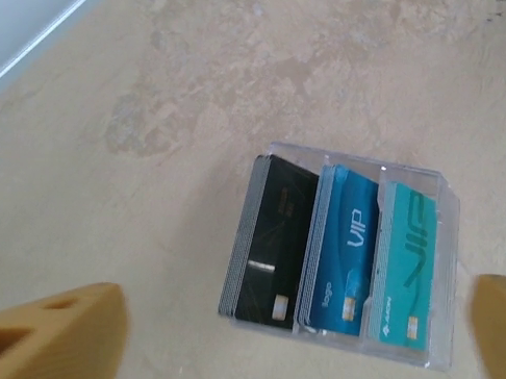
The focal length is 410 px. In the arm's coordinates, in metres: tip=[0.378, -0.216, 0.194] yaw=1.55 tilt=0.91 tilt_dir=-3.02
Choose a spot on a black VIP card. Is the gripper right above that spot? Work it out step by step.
Black VIP card: at (275, 259)
Spot straight below the gripper: (337, 320)
Error right in the picture ≈ -0.031 m
Error up in the picture ≈ 0.030 m
Picture right, in the arm's axes = (cos(yaw), sin(yaw)) = (cos(1.55), sin(1.55)) = (0.021, 1.000)
Picture up, in the arm's axes = (-sin(yaw), cos(yaw)) = (-1.000, 0.021)
Move = error right × picture right + error up × picture up = -0.031 × (0.021, 1.000) + 0.030 × (-1.000, 0.021) = (-0.031, -0.030) m
New position = tip + move = (0.378, -0.216) + (-0.031, -0.030) = (0.347, -0.246) m
Distance to move = √((-0.031)² + (-0.030)²) = 0.043 m
Lined up (within 0.02 m)? 0.043 ≥ 0.02, so no
